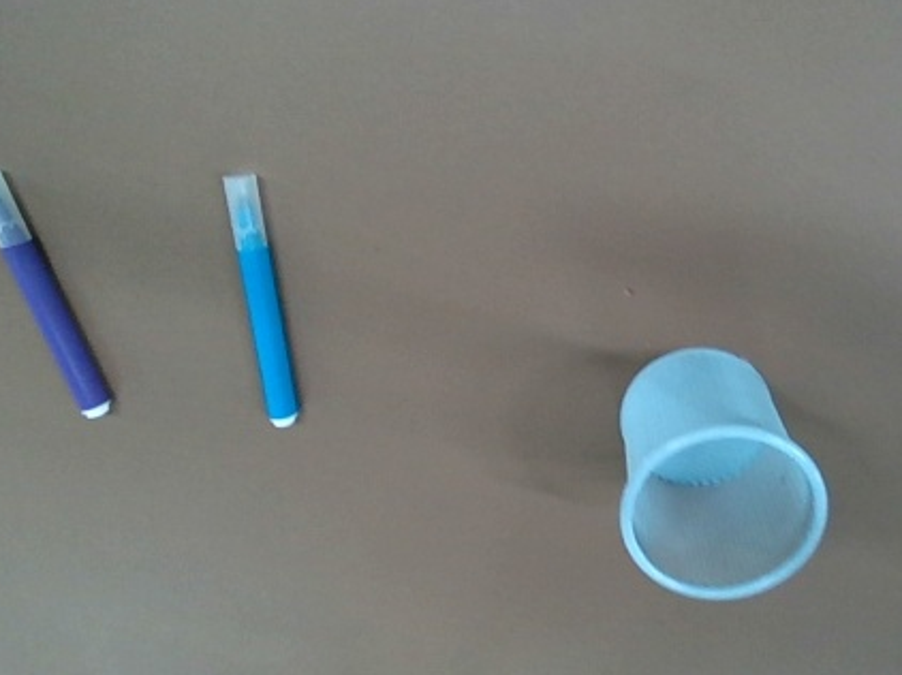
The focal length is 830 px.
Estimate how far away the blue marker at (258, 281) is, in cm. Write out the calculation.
Actual size ≈ 13.1 cm
Edge pixels: (239, 176), (286, 426)
Size in pixels = √((286 - 239)² + (426 - 176)²) = 254 px
Depth = focal length · actual size / size in pixels = 830 · 13.1 / 254 = 42.8 cm
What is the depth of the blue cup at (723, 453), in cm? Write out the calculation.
Actual size ≈ 12.4 cm
Edge pixels: (723, 353), (723, 599)
Size in pixels = 599 - 353 = 246 px
Depth = focal length · actual size / size in pixels = 830 · 12.4 / 246 = 41.8 cm
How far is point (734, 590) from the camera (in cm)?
38.3
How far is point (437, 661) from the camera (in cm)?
53.2
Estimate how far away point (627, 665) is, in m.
0.53
